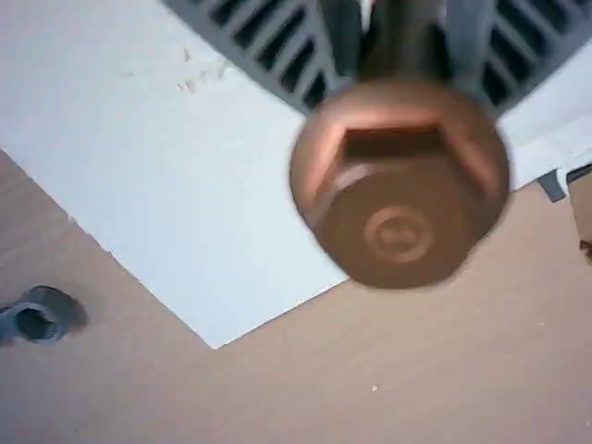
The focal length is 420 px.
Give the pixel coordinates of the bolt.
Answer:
[398, 185]

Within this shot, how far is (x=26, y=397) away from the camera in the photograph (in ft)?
0.921
